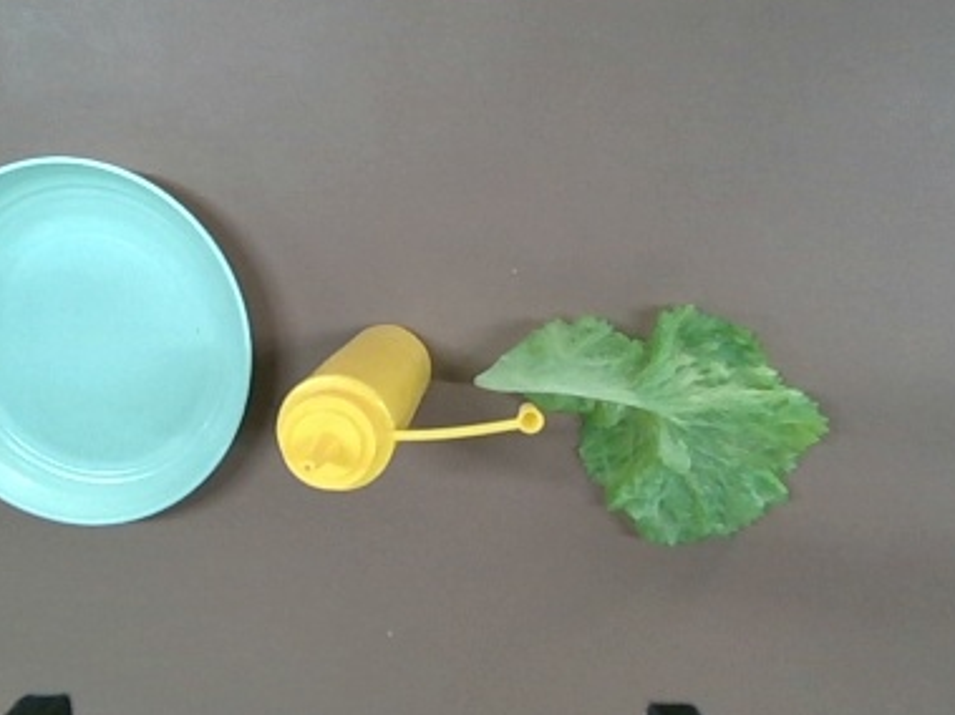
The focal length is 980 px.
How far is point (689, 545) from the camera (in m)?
0.521
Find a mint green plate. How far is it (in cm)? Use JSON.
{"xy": [76, 338], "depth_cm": 53.7}
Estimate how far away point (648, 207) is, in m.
0.489
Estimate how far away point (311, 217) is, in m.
0.512
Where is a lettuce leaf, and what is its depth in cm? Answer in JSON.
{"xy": [691, 439], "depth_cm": 49.1}
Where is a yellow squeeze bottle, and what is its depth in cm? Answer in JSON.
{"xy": [343, 416], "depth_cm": 37.4}
